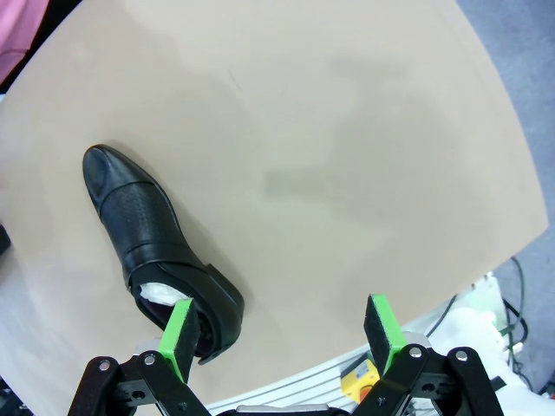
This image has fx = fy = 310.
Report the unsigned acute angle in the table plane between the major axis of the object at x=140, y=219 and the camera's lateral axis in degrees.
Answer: 54 degrees
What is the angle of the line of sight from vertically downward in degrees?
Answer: 14 degrees
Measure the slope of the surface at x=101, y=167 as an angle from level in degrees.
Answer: 11 degrees
